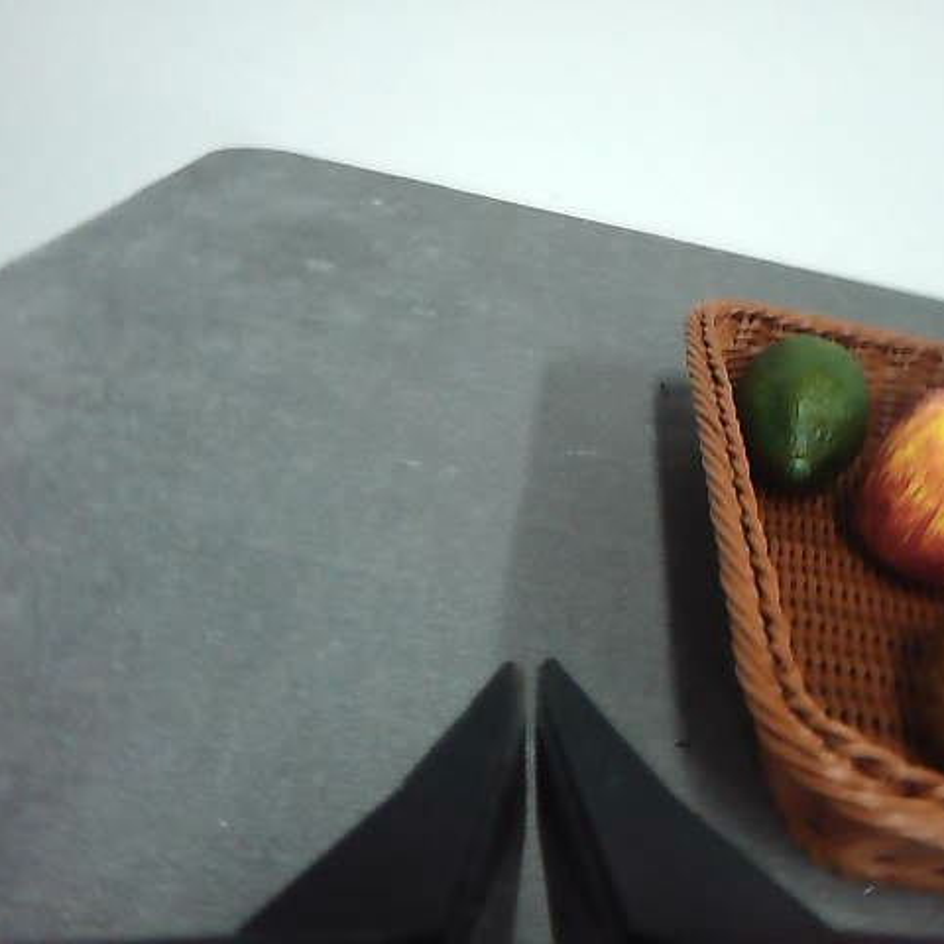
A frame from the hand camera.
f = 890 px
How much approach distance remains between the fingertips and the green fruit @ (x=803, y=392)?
25.1cm
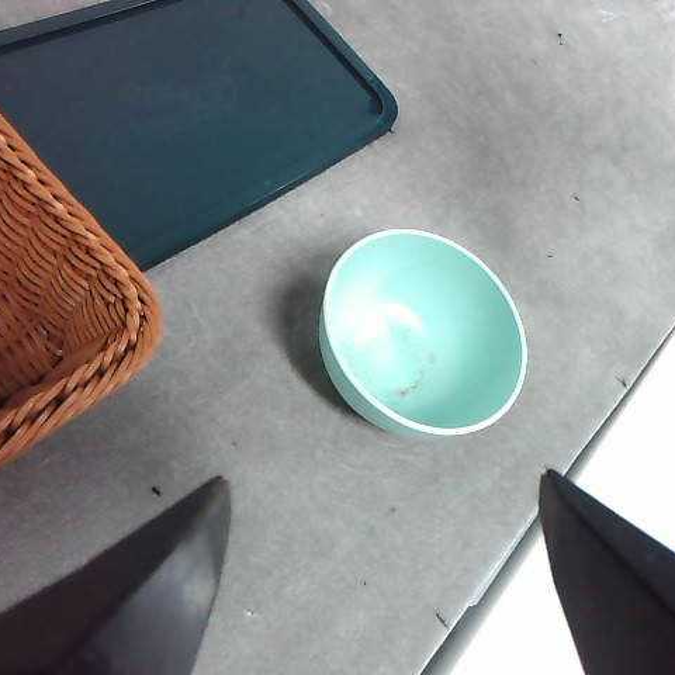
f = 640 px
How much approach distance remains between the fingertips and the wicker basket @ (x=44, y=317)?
18.0cm
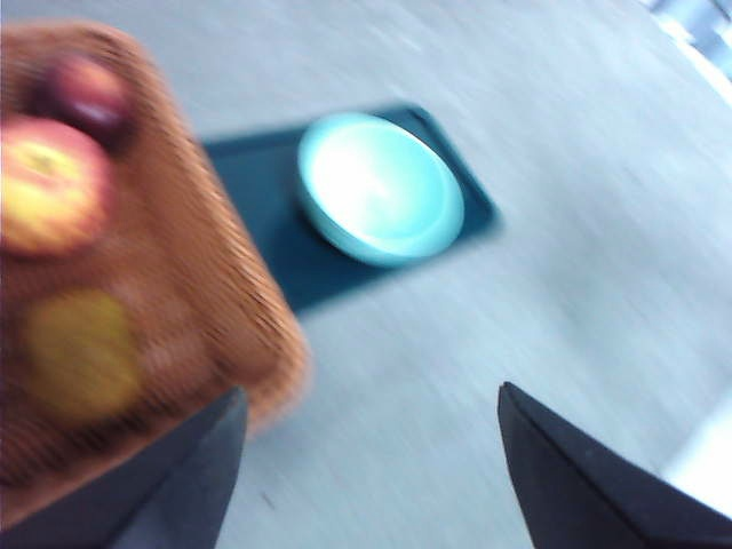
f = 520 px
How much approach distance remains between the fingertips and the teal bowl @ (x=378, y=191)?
33.3cm
